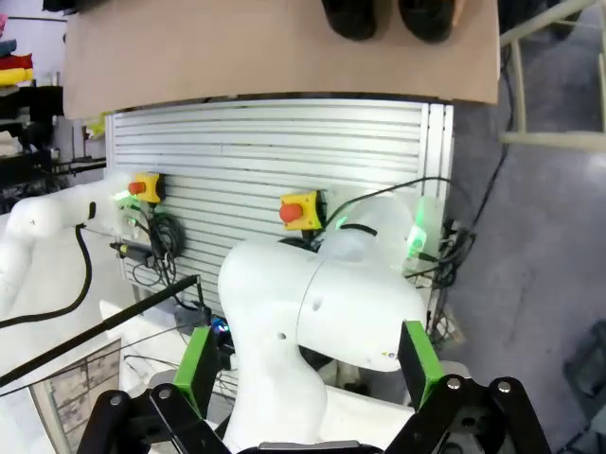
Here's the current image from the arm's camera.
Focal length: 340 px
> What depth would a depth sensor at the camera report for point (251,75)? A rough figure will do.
Approx. 59 cm
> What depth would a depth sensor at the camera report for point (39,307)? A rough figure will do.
Approx. 144 cm
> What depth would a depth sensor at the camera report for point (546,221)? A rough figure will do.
Approx. 116 cm
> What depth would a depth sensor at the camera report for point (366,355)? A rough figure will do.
Approx. 32 cm
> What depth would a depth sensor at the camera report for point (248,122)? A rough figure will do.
Approx. 77 cm
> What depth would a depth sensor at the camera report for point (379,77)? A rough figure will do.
Approx. 50 cm
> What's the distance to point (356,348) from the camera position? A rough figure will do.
Approx. 33 cm
